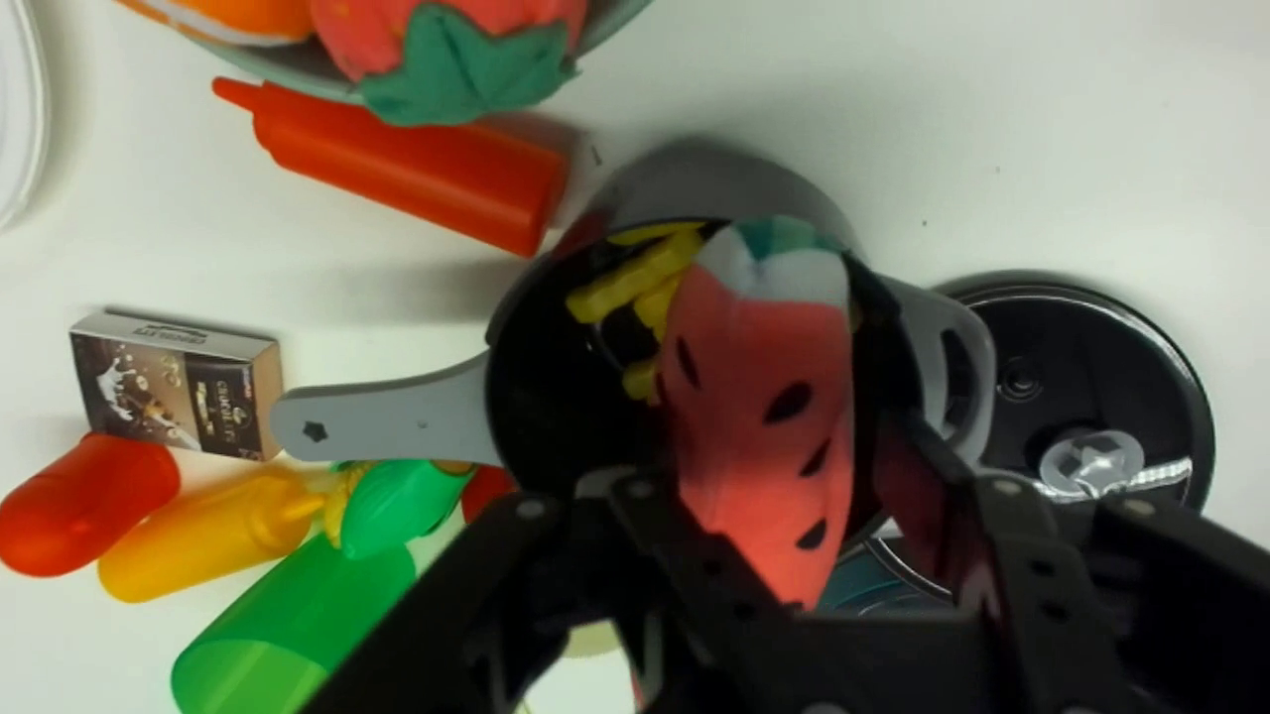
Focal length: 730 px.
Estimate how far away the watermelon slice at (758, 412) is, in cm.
15.7
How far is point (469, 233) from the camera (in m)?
0.23
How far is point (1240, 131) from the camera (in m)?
0.22
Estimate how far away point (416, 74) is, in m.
0.12
